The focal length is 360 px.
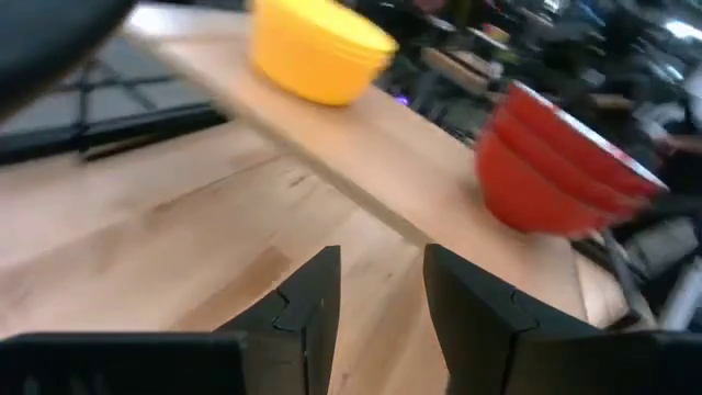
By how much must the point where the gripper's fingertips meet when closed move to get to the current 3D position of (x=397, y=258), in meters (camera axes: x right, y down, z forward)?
(0.043, 0.050, 0.320)

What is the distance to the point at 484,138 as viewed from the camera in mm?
252

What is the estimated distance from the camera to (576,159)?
0.207 metres

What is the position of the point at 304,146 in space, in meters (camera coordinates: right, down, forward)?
(-0.031, -0.035, 0.227)

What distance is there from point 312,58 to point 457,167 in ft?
0.520

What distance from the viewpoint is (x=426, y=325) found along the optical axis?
368 mm

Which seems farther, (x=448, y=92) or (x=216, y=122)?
(x=448, y=92)

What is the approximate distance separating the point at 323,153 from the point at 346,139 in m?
0.035

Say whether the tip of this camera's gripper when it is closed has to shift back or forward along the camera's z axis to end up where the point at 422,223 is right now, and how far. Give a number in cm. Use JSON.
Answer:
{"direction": "forward", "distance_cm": 11.1}

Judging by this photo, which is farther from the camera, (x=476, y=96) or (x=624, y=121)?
(x=476, y=96)

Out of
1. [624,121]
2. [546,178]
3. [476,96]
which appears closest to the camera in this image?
[546,178]

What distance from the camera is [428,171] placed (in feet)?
0.925

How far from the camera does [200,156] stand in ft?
1.329

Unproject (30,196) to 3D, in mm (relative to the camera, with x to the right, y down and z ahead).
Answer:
(-255, -3, 278)

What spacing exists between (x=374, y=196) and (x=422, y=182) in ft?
0.198

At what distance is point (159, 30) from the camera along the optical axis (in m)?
0.257

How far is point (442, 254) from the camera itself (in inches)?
3.85

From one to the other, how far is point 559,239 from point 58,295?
14.98 inches

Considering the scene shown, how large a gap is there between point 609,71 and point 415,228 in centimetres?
39.1

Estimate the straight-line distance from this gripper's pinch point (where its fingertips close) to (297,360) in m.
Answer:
0.059

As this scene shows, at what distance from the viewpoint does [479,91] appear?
1.804 metres

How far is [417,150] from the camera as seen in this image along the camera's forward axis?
30.7 cm

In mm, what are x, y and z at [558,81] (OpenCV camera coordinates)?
(268, -155, 459)

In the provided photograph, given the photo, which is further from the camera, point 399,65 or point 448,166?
point 399,65

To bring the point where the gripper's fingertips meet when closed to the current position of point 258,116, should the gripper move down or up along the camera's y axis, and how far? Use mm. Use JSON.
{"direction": "up", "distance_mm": 74}

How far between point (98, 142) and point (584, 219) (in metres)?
0.425

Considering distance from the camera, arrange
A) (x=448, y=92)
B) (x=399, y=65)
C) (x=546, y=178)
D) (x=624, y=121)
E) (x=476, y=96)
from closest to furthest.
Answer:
(x=546, y=178), (x=624, y=121), (x=476, y=96), (x=448, y=92), (x=399, y=65)
